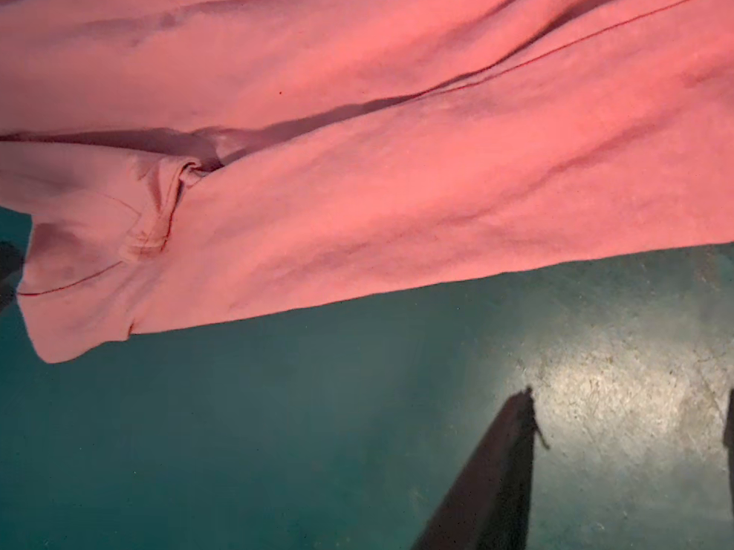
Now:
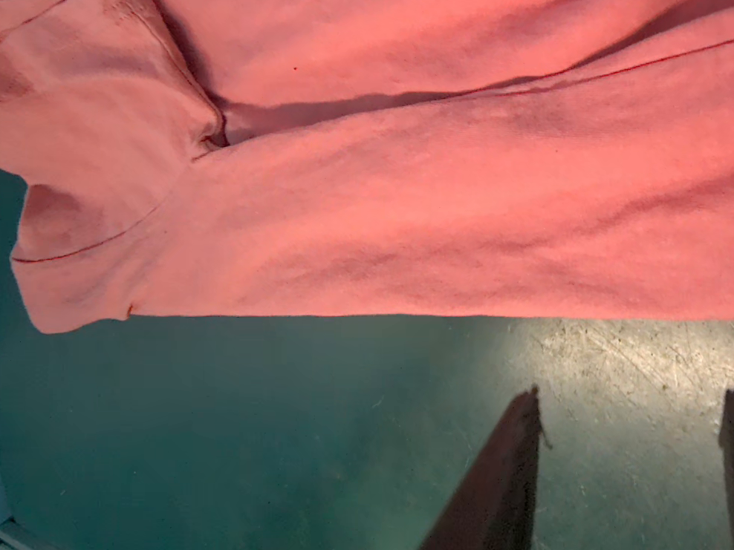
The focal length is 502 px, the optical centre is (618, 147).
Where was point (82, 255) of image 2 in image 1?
[84, 283]
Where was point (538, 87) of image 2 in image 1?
[472, 81]
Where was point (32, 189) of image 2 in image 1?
[36, 229]
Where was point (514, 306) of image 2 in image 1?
[465, 269]
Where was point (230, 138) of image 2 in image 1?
[224, 160]
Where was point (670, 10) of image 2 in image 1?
[565, 12]
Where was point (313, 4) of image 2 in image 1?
[294, 37]
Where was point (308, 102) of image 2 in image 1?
[291, 120]
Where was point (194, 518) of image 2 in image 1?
[181, 539]
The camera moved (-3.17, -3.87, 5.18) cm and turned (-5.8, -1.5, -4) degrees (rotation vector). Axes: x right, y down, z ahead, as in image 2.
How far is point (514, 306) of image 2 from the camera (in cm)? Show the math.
In image 1: (465, 269)
Lens distortion: small, but non-square pixels can throw off triangulation
Estimated depth ≈ 22.0 cm
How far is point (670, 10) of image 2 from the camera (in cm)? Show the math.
In image 1: (565, 12)
Lens distortion: small, but non-square pixels can throw off triangulation
Estimated depth ≈ 17.5 cm
